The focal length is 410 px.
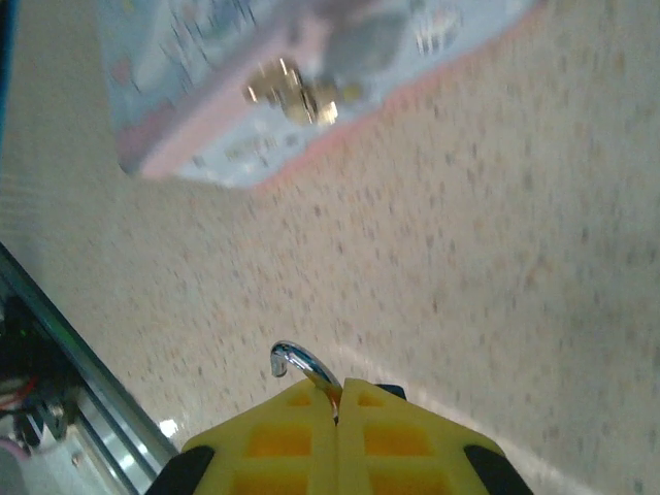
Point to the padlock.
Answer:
(300, 363)

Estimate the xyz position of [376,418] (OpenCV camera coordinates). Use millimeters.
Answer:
(8, 30, 72)

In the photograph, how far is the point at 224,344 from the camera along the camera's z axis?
0.809ft

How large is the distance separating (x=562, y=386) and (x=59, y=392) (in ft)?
1.385

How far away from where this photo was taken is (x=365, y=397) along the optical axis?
81 mm

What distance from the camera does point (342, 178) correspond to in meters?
0.196

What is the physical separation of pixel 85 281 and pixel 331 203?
0.287 m

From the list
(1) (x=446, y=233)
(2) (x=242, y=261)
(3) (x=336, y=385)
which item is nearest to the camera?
(3) (x=336, y=385)

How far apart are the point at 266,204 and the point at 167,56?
91 millimetres

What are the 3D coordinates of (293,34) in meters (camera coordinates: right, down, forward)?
(-0.012, -0.066, 0.122)

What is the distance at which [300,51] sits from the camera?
13.0cm

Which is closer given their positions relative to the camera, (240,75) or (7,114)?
(240,75)

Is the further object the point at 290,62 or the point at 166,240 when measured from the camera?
the point at 166,240

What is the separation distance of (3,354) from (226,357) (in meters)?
0.290

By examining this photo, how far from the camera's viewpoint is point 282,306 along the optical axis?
218 millimetres

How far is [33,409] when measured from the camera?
0.410 metres

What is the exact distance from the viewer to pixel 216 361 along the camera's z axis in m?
0.251

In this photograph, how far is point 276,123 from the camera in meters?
0.167
